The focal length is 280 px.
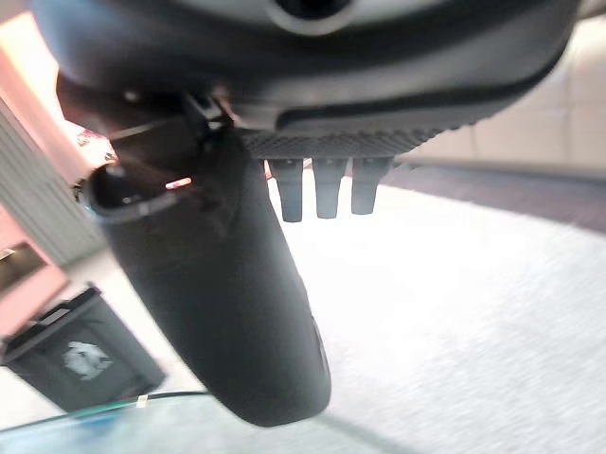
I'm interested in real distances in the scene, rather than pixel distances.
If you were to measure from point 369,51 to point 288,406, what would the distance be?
3.84 inches

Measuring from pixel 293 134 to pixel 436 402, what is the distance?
0.512 m

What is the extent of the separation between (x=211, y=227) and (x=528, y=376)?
528 mm

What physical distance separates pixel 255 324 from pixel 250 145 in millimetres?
46

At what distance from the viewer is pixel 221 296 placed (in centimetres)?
6.8

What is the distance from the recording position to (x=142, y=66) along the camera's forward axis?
0.153 ft

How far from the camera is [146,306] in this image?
0.222ft

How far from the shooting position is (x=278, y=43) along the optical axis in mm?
45

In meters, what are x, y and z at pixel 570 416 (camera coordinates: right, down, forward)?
(0.332, 0.225, 0.342)

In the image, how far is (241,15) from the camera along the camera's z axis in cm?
4.3

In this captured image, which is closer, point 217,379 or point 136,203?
point 136,203

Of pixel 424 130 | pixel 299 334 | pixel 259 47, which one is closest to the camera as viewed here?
pixel 259 47

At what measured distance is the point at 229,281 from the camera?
0.067 m

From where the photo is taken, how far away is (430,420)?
42.0cm

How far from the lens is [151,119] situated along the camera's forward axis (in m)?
0.053

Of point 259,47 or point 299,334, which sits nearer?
point 259,47

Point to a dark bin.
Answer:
[80, 356]

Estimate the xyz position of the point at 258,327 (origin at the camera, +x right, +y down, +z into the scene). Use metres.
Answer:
(-0.012, 0.025, 0.075)
